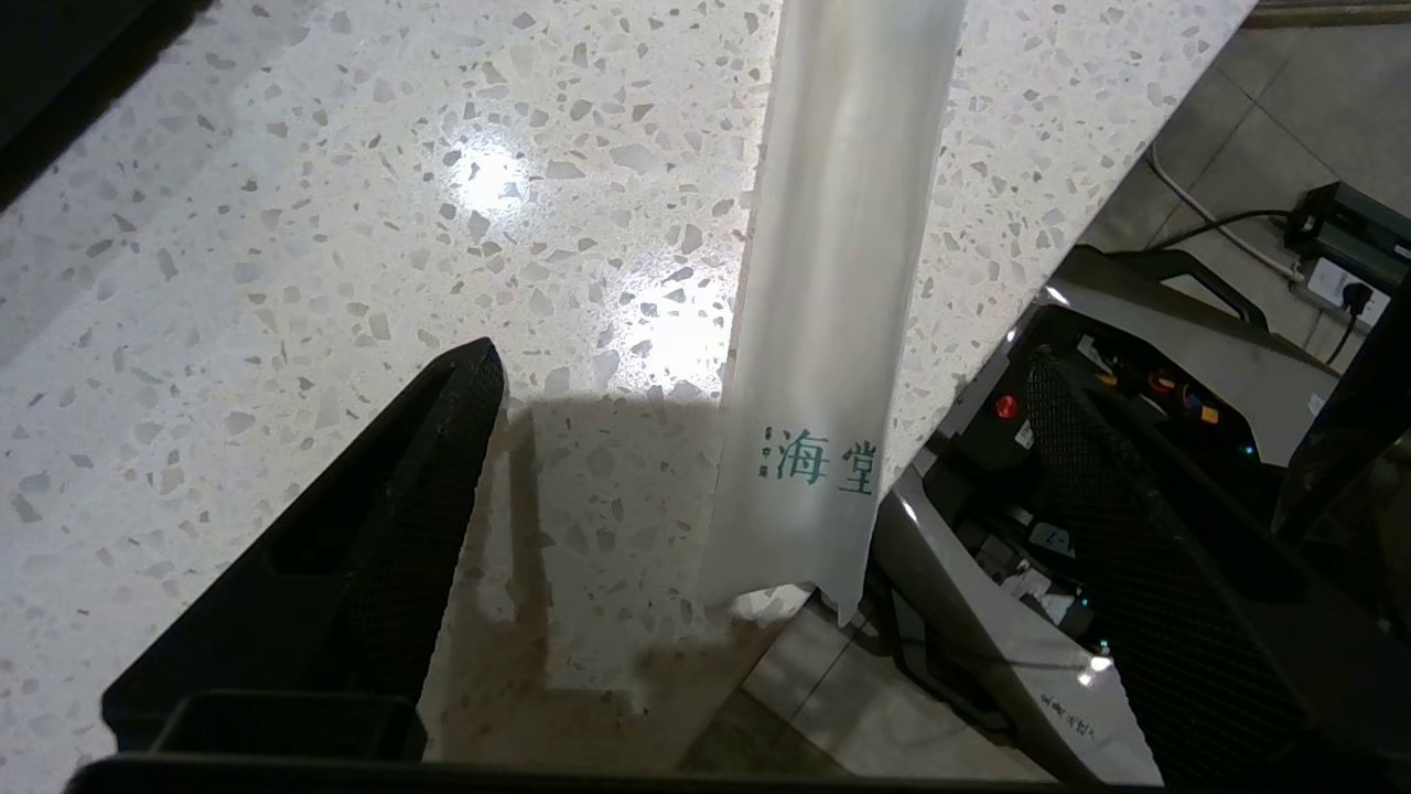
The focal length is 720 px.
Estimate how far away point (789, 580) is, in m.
0.120
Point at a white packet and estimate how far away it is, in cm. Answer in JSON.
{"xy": [864, 51], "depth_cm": 13.4}
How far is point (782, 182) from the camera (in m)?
0.134
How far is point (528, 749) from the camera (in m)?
0.139
